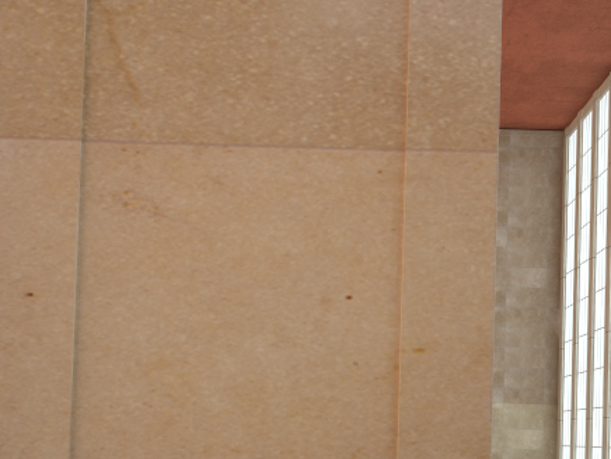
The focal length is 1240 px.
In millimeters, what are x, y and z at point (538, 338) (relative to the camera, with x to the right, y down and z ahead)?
(11549, 5389, 61028)

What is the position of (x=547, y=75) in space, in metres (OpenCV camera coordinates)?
(10.24, -6.45, 53.56)

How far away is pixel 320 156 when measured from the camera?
7.48 m

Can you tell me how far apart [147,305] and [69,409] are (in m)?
0.76

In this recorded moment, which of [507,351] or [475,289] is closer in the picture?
[475,289]

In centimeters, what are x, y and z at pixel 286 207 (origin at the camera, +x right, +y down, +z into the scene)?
(-11, -13, 744)

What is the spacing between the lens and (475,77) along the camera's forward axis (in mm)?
7517

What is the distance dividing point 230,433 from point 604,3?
4034 centimetres

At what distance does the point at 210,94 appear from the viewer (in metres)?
7.55

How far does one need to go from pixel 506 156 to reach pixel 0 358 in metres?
56.7

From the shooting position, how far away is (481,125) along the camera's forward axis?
294 inches

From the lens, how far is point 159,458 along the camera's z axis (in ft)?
23.6

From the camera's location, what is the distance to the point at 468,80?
7513mm

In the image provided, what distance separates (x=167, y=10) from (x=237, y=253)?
1516 mm

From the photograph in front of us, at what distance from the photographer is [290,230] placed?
24.3 ft

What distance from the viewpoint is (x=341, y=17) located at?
7618 mm

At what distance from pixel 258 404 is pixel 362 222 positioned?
4.08 ft

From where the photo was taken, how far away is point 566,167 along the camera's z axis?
202 feet

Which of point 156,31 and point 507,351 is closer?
point 156,31

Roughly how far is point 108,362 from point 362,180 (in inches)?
72.8
